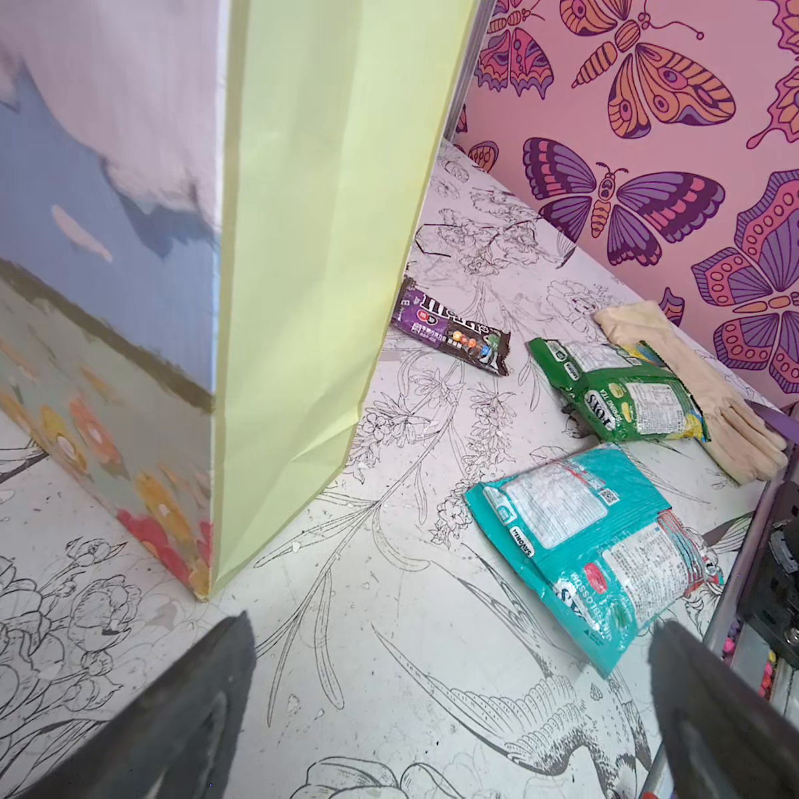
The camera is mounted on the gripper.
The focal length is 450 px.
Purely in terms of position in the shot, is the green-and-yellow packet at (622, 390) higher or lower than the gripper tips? higher
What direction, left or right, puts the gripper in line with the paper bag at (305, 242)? left
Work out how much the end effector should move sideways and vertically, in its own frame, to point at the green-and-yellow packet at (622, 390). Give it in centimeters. right 15.8 cm / down 9.9 cm
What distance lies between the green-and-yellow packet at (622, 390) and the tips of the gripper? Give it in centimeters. 36.2 cm
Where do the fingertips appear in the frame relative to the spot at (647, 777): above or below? above
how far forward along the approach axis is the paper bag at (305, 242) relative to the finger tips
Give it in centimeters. 7.5 cm
